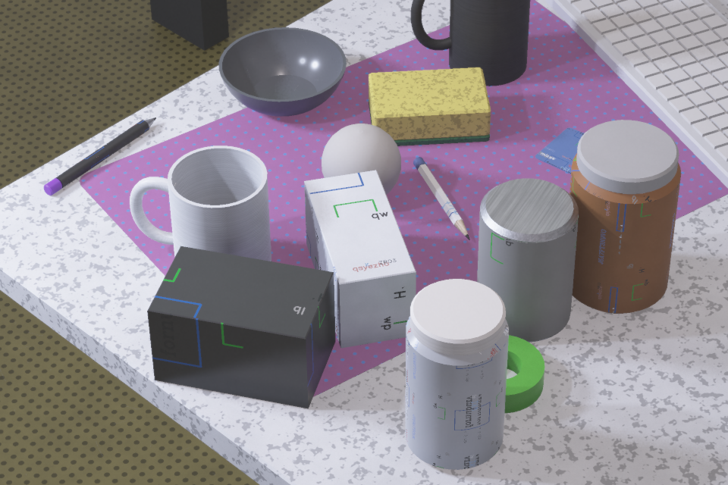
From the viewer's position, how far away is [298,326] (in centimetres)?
145.0

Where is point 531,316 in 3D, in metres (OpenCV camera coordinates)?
(0.127, 0.056, 1.518)

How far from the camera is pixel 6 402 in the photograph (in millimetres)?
2772

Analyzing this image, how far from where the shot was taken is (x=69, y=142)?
322.0 centimetres

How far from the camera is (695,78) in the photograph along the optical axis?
1775 mm

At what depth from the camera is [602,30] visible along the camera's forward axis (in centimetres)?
183.3

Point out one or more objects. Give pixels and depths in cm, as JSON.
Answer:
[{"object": "pencil", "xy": [440, 195], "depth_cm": 166.5}, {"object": "jar", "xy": [456, 373], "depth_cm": 137.1}]

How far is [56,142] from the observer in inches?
126.83

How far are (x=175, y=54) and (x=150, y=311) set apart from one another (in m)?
1.981

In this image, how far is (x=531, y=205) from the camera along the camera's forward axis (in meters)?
1.495

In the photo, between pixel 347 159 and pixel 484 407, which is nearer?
pixel 484 407

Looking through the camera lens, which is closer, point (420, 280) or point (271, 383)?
point (271, 383)

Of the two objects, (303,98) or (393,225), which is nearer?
(393,225)

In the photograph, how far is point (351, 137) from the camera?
1.634 metres

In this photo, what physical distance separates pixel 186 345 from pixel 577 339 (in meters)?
0.305

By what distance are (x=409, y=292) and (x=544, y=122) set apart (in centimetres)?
30.6

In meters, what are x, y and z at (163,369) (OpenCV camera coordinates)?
(-0.151, 0.096, 1.502)

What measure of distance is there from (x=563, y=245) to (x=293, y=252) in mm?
249
